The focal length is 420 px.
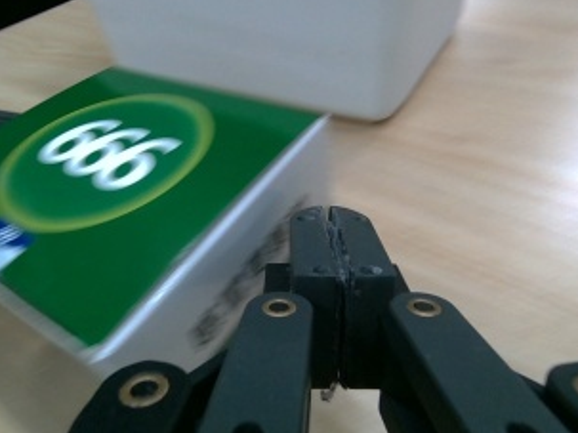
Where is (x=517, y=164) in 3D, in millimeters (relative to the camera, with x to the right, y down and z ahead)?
(107, -24, 192)

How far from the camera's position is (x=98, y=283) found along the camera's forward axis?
0.078 metres

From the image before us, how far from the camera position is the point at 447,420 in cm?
5.0

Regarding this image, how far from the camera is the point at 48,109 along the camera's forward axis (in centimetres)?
12.6

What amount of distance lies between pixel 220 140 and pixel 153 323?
0.157ft

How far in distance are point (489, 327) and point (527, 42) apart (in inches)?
8.87

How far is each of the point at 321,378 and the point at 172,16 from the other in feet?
0.765

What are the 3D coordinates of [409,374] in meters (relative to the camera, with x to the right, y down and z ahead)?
(0.018, 0.024, 0.062)

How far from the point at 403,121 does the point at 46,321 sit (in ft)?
0.660

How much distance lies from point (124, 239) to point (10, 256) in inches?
0.96

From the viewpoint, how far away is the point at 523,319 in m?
0.138

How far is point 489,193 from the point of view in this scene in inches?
7.15

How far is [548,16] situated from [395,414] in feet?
1.106

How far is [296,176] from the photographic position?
0.344ft

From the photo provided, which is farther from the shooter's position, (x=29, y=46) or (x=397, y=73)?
(x=29, y=46)

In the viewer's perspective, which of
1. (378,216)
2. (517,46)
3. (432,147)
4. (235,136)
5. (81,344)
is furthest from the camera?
(517,46)

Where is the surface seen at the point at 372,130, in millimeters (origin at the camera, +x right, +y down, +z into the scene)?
(46, -47, 225)

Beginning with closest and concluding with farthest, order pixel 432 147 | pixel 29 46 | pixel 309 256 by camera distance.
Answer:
pixel 309 256
pixel 432 147
pixel 29 46

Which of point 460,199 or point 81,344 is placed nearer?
point 81,344

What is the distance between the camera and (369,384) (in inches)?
3.13

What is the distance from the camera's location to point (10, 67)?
358 mm

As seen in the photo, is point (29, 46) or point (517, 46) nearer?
point (517, 46)

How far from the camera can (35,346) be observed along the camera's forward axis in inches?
6.17
